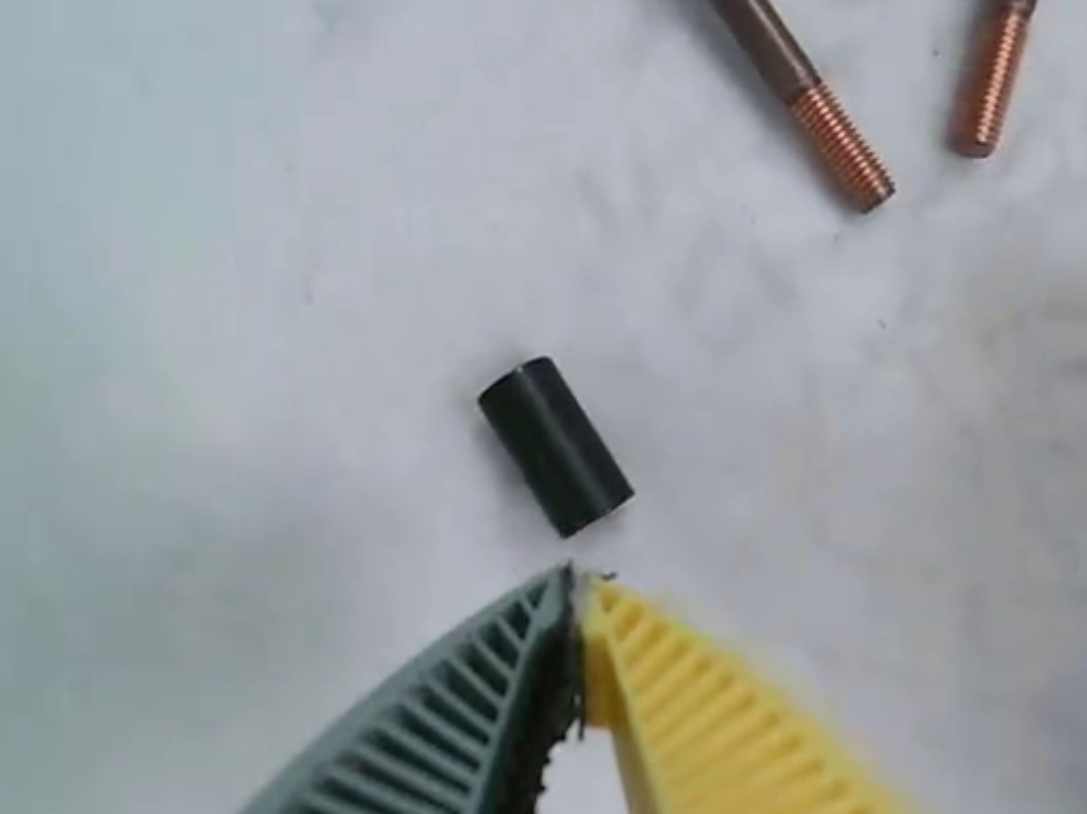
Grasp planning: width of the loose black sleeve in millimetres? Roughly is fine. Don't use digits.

Seventeen millimetres.

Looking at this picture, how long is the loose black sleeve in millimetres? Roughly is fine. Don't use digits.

Thirty-five millimetres.

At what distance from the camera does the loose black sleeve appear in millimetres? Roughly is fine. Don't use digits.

One hundred ninety-four millimetres.

